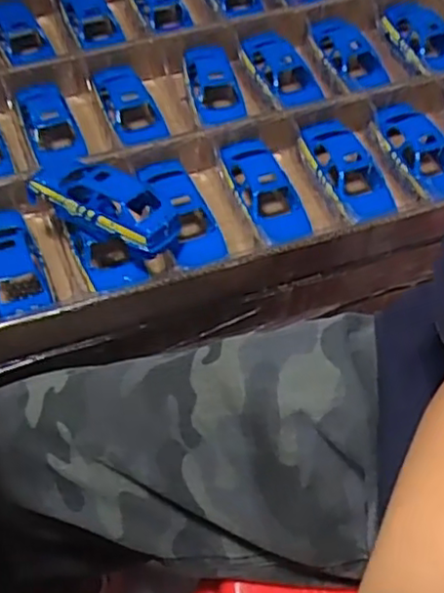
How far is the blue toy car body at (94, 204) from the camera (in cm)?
55.7
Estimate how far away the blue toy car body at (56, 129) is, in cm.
64.9
